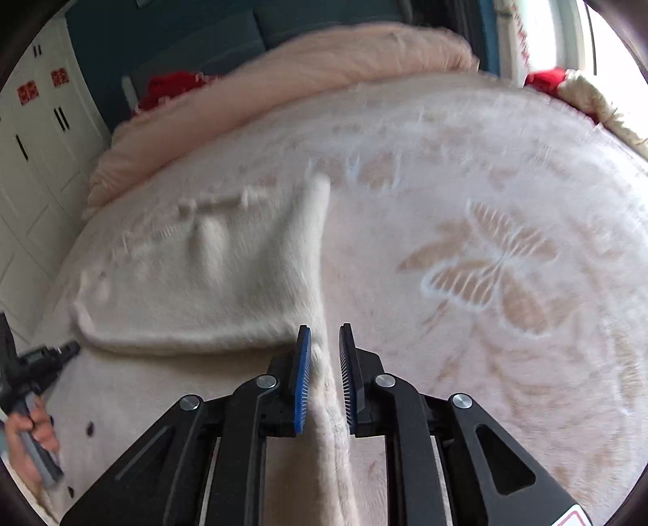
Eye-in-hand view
Operator: How far back from the lens is the surface at [111, 270], in m? Roughly is fine. Answer in JSON.
Robot: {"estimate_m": 0.30}
Operator: Need to know the nearer one: the cardigan seen at [195, 283] or the surface at [395, 326]. Answer in JSON.
Robot: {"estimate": "surface at [395, 326]"}
Operator: Depth to the surface at [314, 93], please. Measure in m. Roughly is fine. Answer in JSON.
Robot: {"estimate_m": 0.66}
